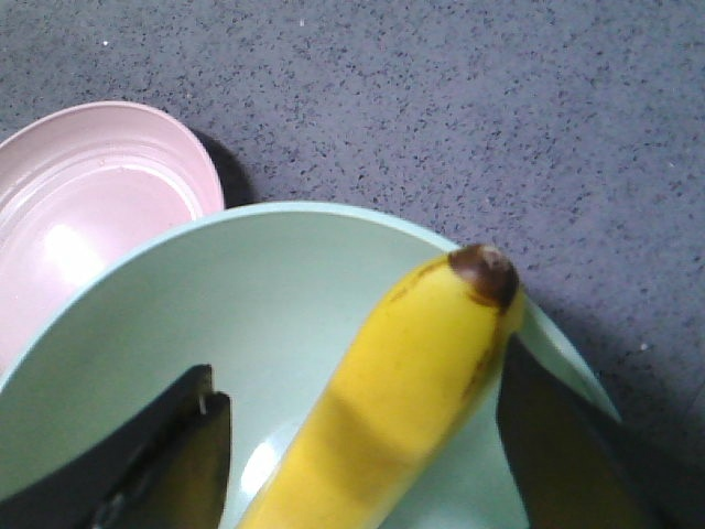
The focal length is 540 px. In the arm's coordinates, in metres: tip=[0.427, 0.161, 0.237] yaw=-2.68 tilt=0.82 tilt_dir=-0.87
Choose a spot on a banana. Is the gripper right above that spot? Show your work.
Banana: pixel (416, 369)
Where the gripper would land: (385, 415)
Gap right in the picture ≈ 0.010 m
Gap up in the picture ≈ 0.009 m
Picture right, in the arm's axes = (cos(yaw), sin(yaw)) = (cos(-2.68), sin(-2.68)) = (-0.895, -0.445)
Picture up, in the arm's axes = (-sin(yaw), cos(yaw)) = (0.445, -0.895)
Move = gap right × picture right + gap up × picture up = 0.010 × (-0.895, -0.445) + 0.009 × (0.445, -0.895) = (-0.005, -0.013) m
New position = tip + move = (0.427, 0.161) + (-0.005, -0.013) = (0.422, 0.148) m
Length of the move = √((-0.005)² + (-0.013)²) = 0.014 m
Lined up (within 0.02 m)? 0.014 < 0.02, so yes
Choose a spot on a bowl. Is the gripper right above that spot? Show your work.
Bowl: pixel (260, 291)
Where the gripper would land: (385, 415)
Gap right in the picture ≈ -0.052 m
Gap up in the picture ≈ 0.052 m
Picture right, in the arm's axes = (cos(yaw), sin(yaw)) = (cos(-2.68), sin(-2.68)) = (-0.895, -0.445)
Picture up, in the arm's axes = (-sin(yaw), cos(yaw)) = (0.445, -0.895)
Move = gap right × picture right + gap up × picture up = -0.052 × (-0.895, -0.445) + 0.052 × (0.445, -0.895) = (0.070, -0.023) m
New position = tip + move = (0.427, 0.161) + (0.070, -0.023) = (0.497, 0.138) m
Length of the move = √(0.070² + (-0.023)²) = 0.074 m
Lined up (within 0.02 m)? 0.074 ≥ 0.02, so no
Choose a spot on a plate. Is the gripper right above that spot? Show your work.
Plate: pixel (99, 176)
Where the gripper would land: (385, 415)
Gap right in the picture ≈ -0.183 m
Gap up in the picture ≈ 0.156 m
Picture right, in the arm's axes = (cos(yaw), sin(yaw)) = (cos(-2.68), sin(-2.68)) = (-0.895, -0.445)
Picture up, in the arm's axes = (-sin(yaw), cos(yaw)) = (0.445, -0.895)
Move = gap right × picture right + gap up × picture up = -0.183 × (-0.895, -0.445) + 0.156 × (0.445, -0.895) = (0.233, -0.058) m
New position = tip + move = (0.427, 0.161) + (0.233, -0.058) = (0.660, 0.103) m
Length of the move = √(0.233² + (-0.058)²) = 0.240 m
Lined up (within 0.02 m)? 0.240 ≥ 0.02, so no
